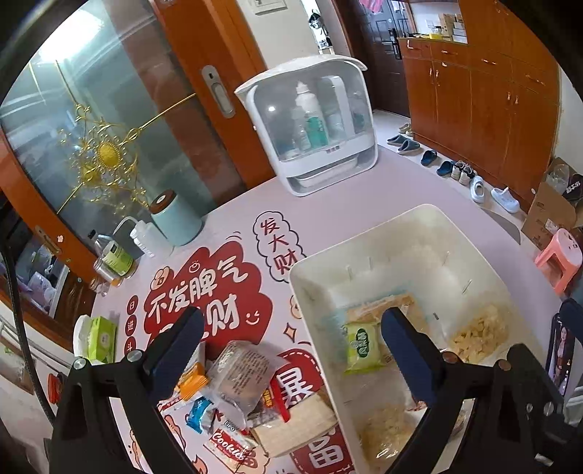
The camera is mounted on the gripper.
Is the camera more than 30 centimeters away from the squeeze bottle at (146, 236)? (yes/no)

yes

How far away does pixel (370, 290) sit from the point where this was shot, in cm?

Around 32.9 centimeters.

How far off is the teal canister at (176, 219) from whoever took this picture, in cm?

Looks like 52.0 centimeters.

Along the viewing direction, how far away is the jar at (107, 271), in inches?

Approximately 21.2 inches.

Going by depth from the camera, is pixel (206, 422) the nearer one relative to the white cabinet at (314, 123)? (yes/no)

yes

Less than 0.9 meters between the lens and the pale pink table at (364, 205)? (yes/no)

yes

